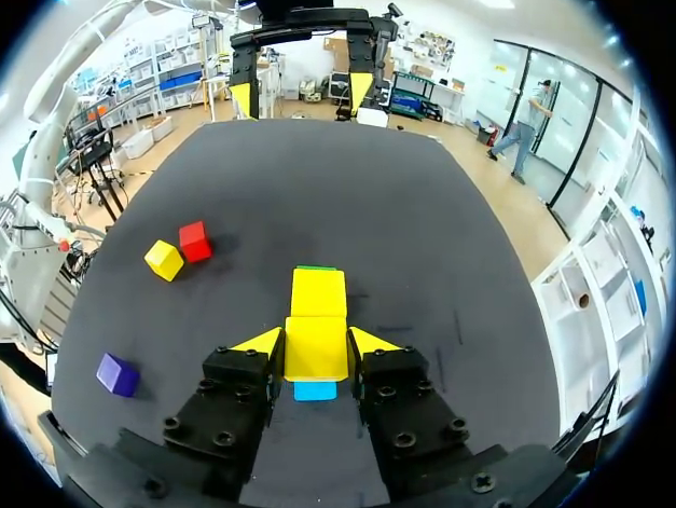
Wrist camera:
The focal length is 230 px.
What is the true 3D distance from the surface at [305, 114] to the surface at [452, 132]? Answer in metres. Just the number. 2.46
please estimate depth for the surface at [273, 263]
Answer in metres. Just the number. 0.24
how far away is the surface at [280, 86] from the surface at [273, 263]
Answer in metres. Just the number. 4.01
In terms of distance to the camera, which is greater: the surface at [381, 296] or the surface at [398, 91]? surface at [398, 91]
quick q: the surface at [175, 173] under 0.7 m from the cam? yes
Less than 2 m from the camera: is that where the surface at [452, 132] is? no
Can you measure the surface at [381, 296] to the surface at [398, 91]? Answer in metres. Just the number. 3.97
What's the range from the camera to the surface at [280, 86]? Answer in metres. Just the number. 2.97
